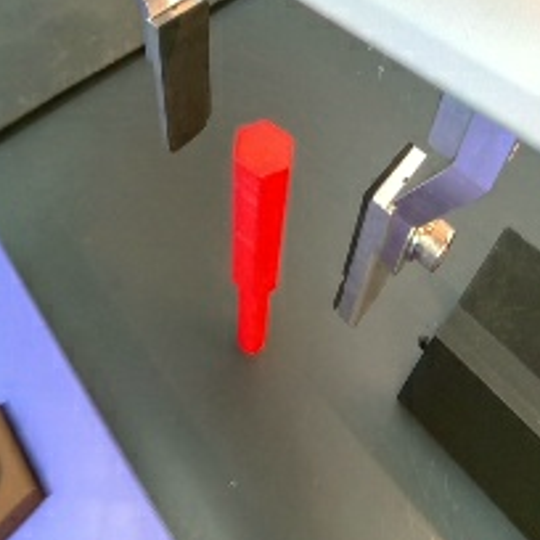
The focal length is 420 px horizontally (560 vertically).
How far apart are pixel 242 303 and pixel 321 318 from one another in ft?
0.20

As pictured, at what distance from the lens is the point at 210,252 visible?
0.25 meters

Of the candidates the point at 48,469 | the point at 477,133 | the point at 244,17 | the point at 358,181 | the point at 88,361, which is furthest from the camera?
the point at 244,17

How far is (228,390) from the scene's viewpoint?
20.9 cm

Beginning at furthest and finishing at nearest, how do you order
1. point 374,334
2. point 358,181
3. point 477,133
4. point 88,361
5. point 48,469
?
point 358,181, point 374,334, point 88,361, point 48,469, point 477,133

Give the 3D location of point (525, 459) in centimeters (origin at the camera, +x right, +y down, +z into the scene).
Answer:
(10.1, 5.7, 17.1)

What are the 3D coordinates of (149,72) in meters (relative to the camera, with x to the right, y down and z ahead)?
(-0.095, -0.117, 0.324)

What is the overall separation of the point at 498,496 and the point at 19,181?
0.990ft

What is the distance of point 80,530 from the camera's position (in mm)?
125

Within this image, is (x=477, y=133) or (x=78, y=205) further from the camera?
(x=78, y=205)

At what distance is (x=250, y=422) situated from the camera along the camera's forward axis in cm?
20.3

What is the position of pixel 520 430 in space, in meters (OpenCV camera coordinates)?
(0.097, 0.047, 0.167)

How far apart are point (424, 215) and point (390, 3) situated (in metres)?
0.05

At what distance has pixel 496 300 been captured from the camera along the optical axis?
229 mm

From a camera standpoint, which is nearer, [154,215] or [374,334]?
[374,334]

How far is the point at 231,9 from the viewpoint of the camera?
37.5 centimetres

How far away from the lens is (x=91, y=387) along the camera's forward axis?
0.20 m

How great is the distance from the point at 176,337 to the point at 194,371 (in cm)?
1.9

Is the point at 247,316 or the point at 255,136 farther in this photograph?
the point at 247,316

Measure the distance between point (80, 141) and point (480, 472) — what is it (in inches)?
11.06

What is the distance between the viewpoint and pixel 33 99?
0.28m

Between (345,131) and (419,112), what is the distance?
6.3cm

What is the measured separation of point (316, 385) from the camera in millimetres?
215
